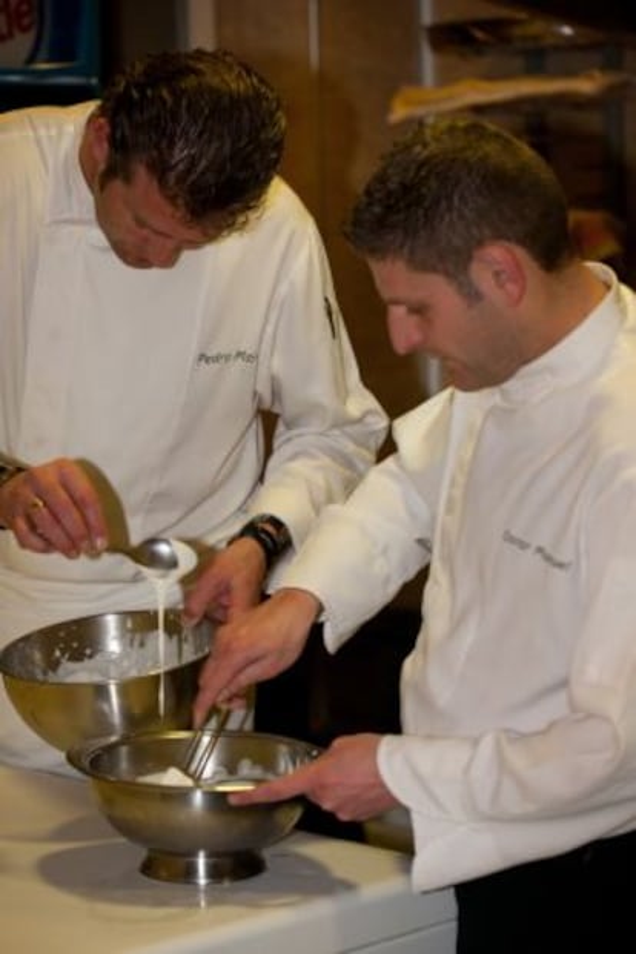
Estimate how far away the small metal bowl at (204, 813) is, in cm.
315.2
